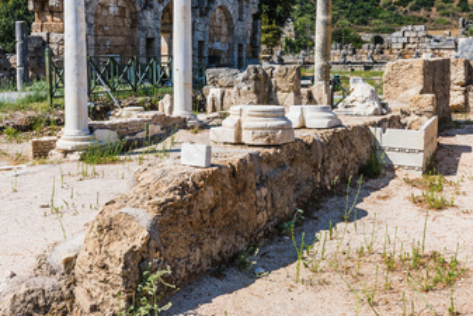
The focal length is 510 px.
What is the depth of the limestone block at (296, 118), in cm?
679.3
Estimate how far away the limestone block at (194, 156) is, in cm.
420.7
